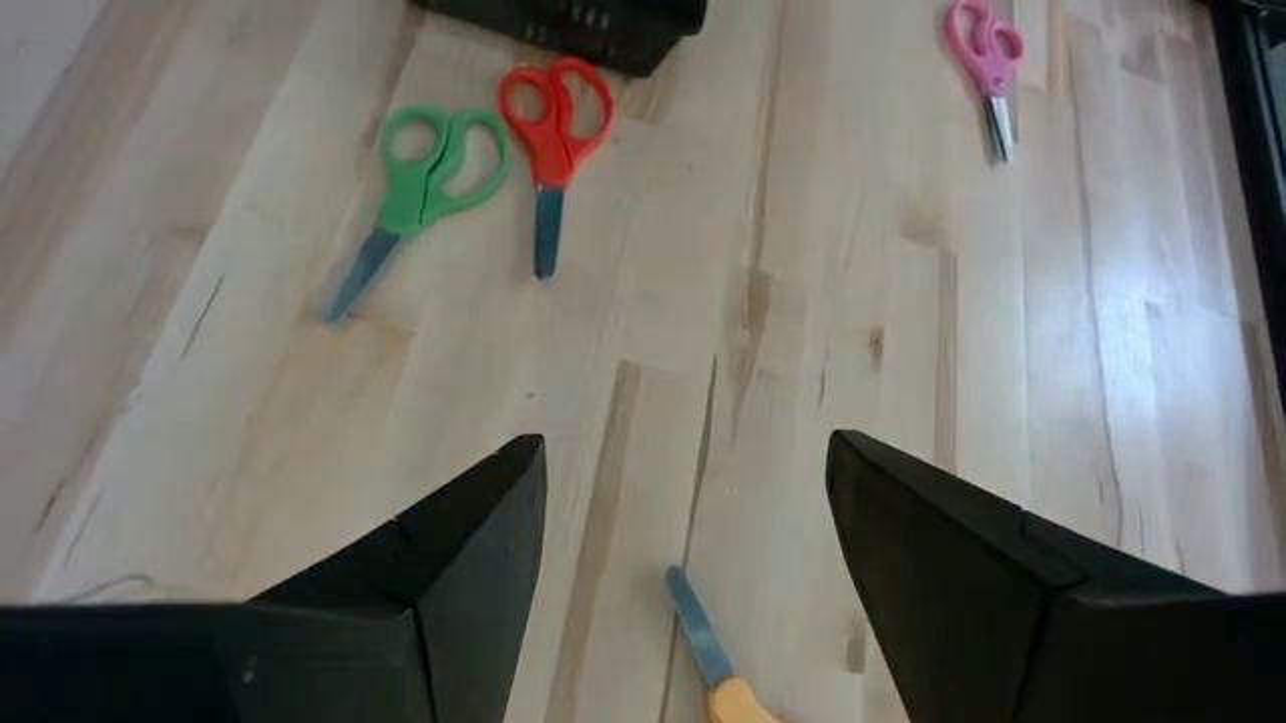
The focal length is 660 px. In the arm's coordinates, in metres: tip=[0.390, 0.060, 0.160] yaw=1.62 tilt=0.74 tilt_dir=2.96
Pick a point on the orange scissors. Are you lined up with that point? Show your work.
Orange scissors: at (702, 641)
Where the gripper would land, going straight down: (580, 546)
Gap right in the picture ≈ 0.049 m
Gap up in the picture ≈ -0.036 m
Picture right, in the arm's axes = (cos(yaw), sin(yaw)) = (cos(1.62), sin(1.62)) = (-0.049, 0.999)
Picture up, in the arm's axes = (-sin(yaw), cos(yaw)) = (-0.999, -0.049)
Move = gap right × picture right + gap up × picture up = 0.049 × (-0.049, 0.999) + (-0.036) × (-0.999, -0.049) = (0.034, 0.051) m
Target = tip + move = (0.390, 0.060) + (0.034, 0.051) = (0.424, 0.111) m
Length of the move = √(0.034² + 0.051²) = 0.061 m
Lined up (within 0.02 m)? 0.061 ≥ 0.02, so no
